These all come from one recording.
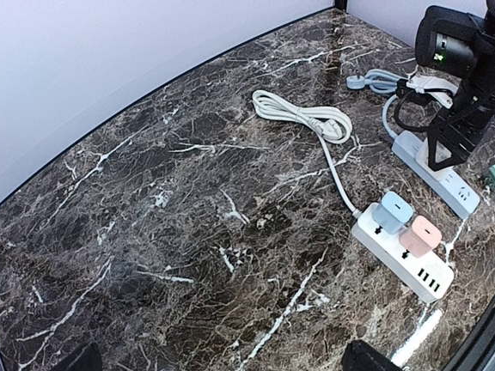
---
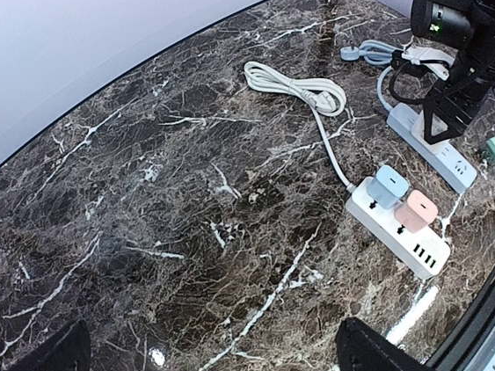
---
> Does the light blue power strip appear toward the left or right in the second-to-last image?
right
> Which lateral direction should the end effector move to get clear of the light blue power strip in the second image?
left
